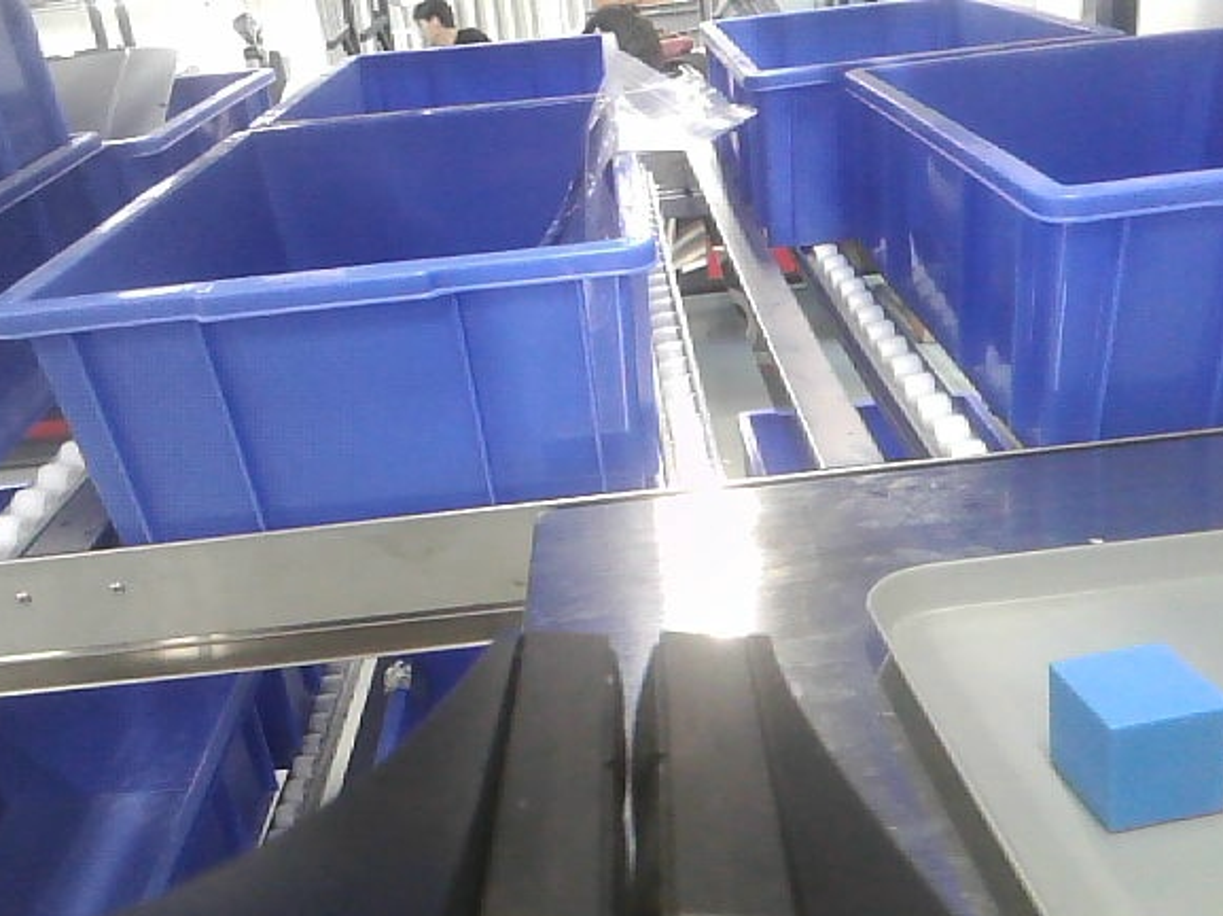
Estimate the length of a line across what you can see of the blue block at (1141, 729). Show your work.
Physical span ≈ 4.9 cm
Endpoints: (1128, 650), (1156, 821)
Span in the image = √((1156 − 1128)² + (821 − 650)²) = 173 px
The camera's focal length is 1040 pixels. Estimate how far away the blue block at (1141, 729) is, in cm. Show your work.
Distance from the camera = focal length × physical span / span in the image = 1040 × 4.9 / 173 = 29.5 cm
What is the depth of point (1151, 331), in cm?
57.6
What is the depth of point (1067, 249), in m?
0.553
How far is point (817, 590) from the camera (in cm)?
46.1
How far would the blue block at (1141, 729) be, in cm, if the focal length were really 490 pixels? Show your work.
Distance from the camera = focal length × physical span / span in the image = 490 × 4.9 / 173 = 13.9 cm
